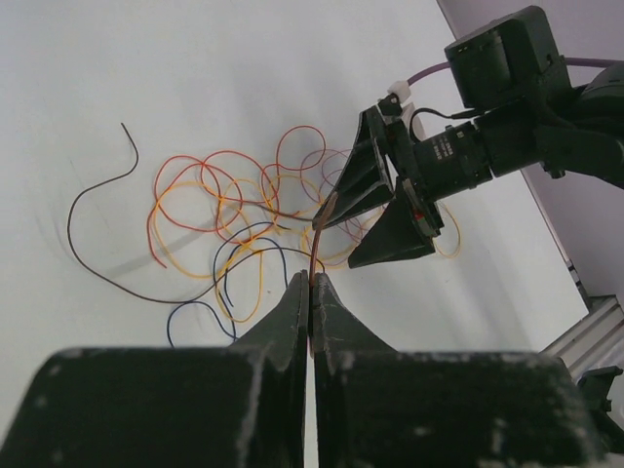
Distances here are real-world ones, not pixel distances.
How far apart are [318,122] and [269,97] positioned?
7.4 centimetres

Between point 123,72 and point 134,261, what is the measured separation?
0.732 ft

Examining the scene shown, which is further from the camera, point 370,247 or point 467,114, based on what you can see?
point 370,247

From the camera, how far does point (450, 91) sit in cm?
67.0

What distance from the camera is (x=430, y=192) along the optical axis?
0.339m

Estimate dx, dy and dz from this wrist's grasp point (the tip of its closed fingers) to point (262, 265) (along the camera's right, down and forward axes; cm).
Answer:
(-5.9, 1.6, 29.3)

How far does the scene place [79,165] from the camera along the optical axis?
0.390 metres

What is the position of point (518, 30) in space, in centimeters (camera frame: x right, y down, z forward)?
(14.2, -14.4, 26.3)

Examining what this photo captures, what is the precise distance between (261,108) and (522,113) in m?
0.317

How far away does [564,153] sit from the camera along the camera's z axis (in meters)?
0.268

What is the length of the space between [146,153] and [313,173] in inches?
8.01

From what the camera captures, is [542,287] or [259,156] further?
[542,287]

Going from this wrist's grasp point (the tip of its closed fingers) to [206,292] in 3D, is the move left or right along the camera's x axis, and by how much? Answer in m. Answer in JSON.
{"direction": "left", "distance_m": 0.115}

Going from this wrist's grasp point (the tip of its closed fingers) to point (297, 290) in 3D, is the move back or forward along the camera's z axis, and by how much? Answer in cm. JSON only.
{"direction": "back", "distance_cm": 2.6}

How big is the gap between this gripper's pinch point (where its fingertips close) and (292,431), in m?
0.089

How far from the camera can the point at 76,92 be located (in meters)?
0.408

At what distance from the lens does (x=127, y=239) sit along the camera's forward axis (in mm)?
390

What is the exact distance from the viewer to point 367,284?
0.494 metres

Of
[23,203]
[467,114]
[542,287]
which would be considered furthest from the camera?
[542,287]

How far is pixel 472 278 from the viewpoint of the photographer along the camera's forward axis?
0.574 m

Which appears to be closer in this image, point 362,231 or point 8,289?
point 8,289

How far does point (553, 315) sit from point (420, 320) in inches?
10.97

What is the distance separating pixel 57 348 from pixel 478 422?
407 mm

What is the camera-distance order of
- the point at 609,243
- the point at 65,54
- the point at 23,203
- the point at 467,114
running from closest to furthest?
1. the point at 467,114
2. the point at 23,203
3. the point at 65,54
4. the point at 609,243

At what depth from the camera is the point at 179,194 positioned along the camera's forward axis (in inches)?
16.72

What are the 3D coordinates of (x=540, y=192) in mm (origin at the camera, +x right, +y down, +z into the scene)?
(443, -87, 743)

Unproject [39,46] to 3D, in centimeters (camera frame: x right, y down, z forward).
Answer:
(-29.6, -20.5, 40.5)
